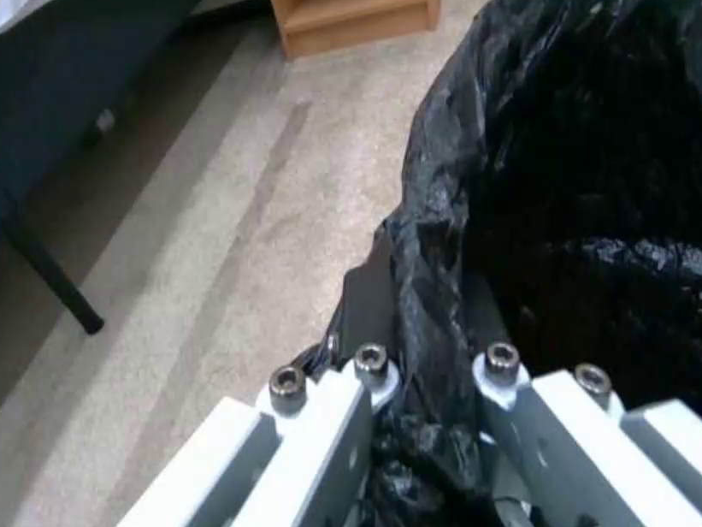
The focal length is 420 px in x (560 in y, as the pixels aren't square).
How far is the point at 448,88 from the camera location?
0.120 metres

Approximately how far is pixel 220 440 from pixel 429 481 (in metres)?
0.043

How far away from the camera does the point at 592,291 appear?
17.8 cm

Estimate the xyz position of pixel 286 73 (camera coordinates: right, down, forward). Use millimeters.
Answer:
(-165, -367, 1075)

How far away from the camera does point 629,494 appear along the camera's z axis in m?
0.060

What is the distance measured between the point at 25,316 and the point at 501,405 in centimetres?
92.4

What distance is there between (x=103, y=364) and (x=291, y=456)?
26.68 inches

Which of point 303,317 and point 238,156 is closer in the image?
point 303,317

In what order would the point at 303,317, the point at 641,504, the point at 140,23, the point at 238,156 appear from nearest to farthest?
the point at 641,504
the point at 303,317
the point at 140,23
the point at 238,156

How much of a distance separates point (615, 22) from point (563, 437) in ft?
0.381

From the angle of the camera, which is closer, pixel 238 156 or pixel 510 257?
pixel 510 257

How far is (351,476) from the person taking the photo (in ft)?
0.275

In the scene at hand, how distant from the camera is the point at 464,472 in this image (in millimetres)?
85

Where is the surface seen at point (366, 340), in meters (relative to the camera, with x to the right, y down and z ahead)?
(0.004, 0.014, 0.102)

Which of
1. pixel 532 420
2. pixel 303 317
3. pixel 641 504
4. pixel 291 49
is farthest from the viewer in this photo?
pixel 291 49

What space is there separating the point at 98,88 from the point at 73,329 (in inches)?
11.81

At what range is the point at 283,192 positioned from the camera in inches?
30.22

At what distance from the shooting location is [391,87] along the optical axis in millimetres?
880

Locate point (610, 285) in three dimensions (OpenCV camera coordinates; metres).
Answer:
(0.114, 0.007, 0.176)

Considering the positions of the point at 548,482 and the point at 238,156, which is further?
the point at 238,156

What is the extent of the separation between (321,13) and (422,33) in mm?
261

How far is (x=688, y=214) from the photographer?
15.9 cm

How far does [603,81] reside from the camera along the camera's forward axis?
5.73 inches
